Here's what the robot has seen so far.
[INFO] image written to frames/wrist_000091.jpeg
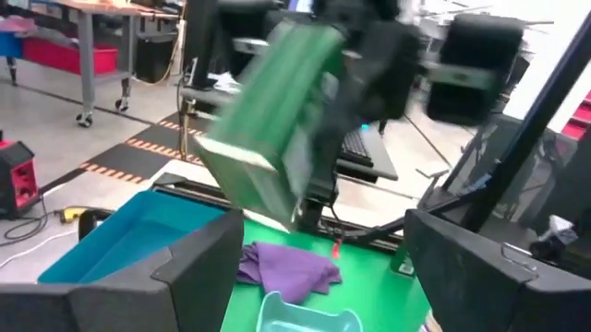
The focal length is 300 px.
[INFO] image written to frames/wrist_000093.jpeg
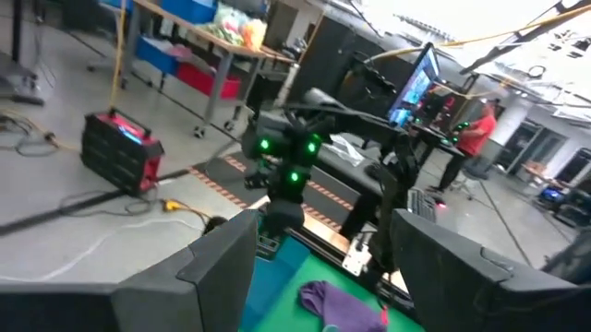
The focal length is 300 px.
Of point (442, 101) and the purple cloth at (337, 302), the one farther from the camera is point (442, 101).
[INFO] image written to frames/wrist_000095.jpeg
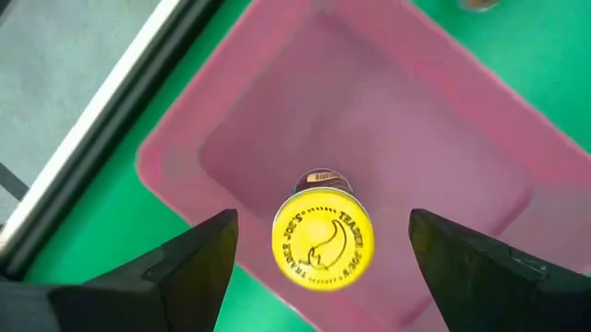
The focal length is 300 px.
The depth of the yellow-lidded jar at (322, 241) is 0.14 m.
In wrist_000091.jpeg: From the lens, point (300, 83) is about 0.11 m away.
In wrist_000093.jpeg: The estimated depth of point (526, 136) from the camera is 5.32 m.
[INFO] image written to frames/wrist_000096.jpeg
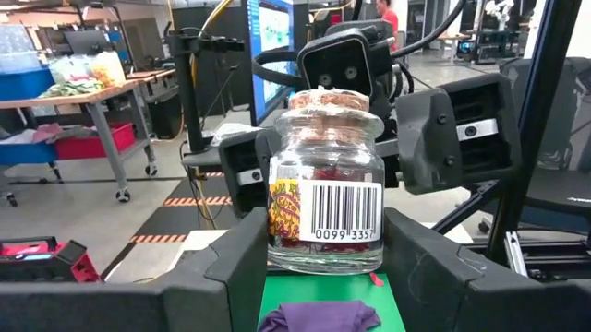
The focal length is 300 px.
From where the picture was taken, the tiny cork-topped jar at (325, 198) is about 0.09 m away.
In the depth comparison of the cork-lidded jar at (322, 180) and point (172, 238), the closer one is the cork-lidded jar at (322, 180).
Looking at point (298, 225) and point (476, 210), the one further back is point (476, 210).
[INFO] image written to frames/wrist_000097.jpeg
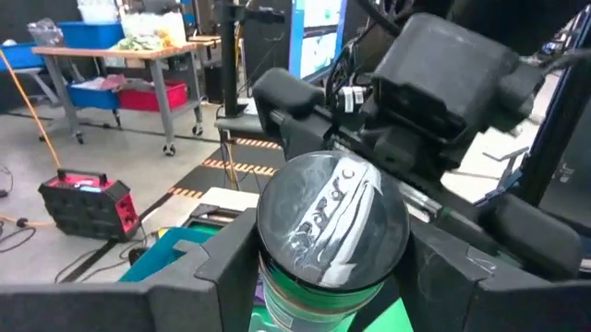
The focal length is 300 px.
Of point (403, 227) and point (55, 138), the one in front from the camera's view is point (403, 227).
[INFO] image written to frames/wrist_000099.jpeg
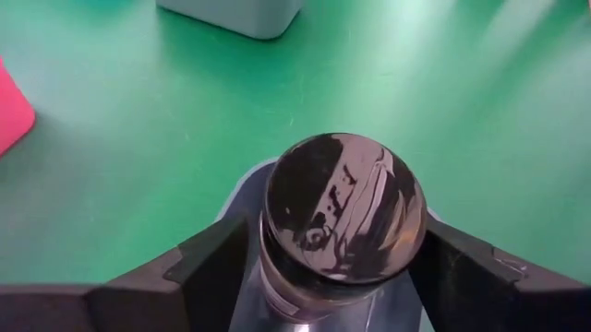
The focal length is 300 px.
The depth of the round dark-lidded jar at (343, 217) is 0.08 m.
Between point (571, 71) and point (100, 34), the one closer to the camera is point (100, 34).
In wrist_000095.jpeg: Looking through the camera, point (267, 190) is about 0.25 m away.
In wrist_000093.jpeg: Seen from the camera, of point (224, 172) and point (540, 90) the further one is point (540, 90).
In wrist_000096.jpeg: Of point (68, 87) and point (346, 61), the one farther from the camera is point (68, 87).
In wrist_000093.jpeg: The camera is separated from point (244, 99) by 3.72 m.
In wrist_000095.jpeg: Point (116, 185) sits 0.27 m from the camera.
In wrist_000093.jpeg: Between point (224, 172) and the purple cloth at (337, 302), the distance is 2.29 m.
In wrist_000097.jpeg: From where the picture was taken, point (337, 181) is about 0.09 m away.
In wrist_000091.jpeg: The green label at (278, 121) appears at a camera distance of 0.11 m.
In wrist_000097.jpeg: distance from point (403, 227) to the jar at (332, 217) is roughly 0.02 m
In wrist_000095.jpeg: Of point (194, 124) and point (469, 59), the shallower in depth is point (469, 59).
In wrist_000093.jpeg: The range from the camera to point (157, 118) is 3.25 m.
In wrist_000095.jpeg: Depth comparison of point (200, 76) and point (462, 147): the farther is point (462, 147).
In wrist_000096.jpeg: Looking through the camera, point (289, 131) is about 0.10 m away.
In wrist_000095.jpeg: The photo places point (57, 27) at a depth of 1.15 m.
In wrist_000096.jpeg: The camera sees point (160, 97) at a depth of 4.64 m.
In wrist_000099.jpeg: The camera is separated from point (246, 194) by 0.14 m.
